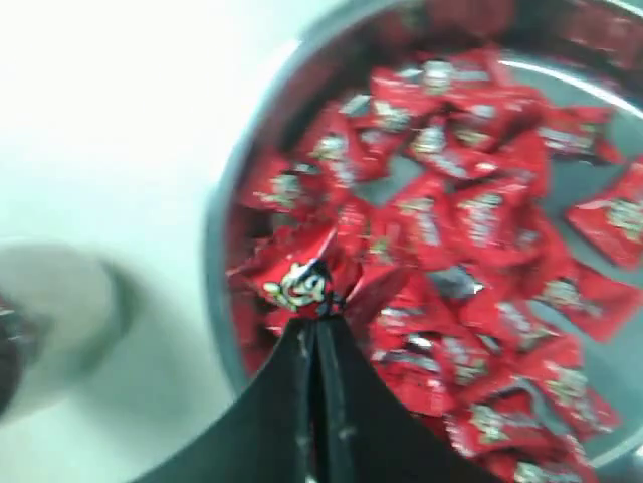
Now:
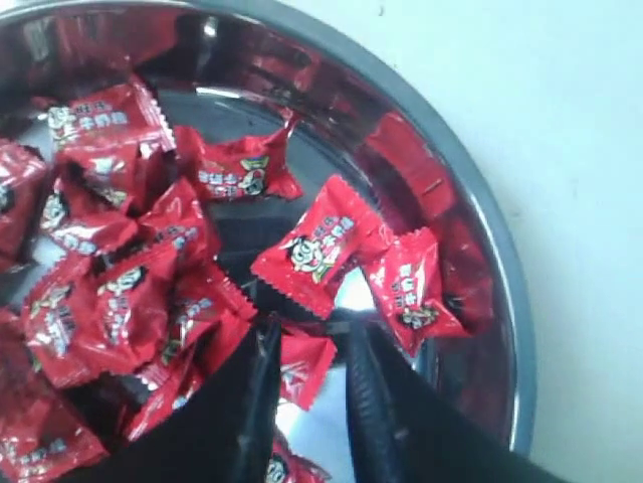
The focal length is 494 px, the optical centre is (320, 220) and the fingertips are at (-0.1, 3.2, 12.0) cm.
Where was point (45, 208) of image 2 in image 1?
[422, 137]
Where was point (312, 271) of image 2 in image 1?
[626, 228]
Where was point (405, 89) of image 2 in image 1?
out of view
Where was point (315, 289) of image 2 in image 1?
[625, 243]
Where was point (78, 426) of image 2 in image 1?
[433, 300]
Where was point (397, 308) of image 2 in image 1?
out of view
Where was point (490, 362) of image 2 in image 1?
out of view
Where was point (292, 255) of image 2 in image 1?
[608, 210]
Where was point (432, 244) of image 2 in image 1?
out of view
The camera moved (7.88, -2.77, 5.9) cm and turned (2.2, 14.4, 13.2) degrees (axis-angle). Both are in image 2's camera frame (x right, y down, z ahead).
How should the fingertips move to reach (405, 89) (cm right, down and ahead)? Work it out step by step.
Same point in image 1: out of view, so can't triangulate
Depth ~ 15.4 cm
Right of the camera = (x - centre x) * depth / focal length = (405 - 320) * 15.4 / 494 = 2.6 cm
Down from the camera = (y - centre y) * depth / focal length = (89 - 220) * 15.4 / 494 = -4.1 cm
Offset = (right, down, depth) - fingertips = (2.6, -4.1, 15.4) - (-0.1, 3.2, 12.0) = (2.7, -7.3, 3.4) cm
Between the fingers? no
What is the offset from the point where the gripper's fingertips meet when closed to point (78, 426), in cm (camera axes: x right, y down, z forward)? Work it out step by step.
Same point in image 1: (433, 300)
Lens distortion: small
Without the rotation = (433, 300) rotated by (-2.2, -14.4, -13.2) degrees = (325, 304)
Parallax in x = 325 - 78 = 247 px
Pixels from centre = 325 - 320 = 5 px
Depth = (focal length * move right - pixels from centre * move ahead) / parallax = (494 * 7.88 - 5 * 5.9) / 247 = (3892.72 - 29.5) / 247 = 3863.22 / 247 = 15.6 cm
Right of the camera ~ -7.5 cm
Down from the camera ~ 6.4 cm
Offset = (right, down, depth) - fingertips = (-7.5, 6.4, 15.6) - (-0.1, 3.2, 12.0) = (-7.4, 3.2, 3.6) cm
Between the fingers? no
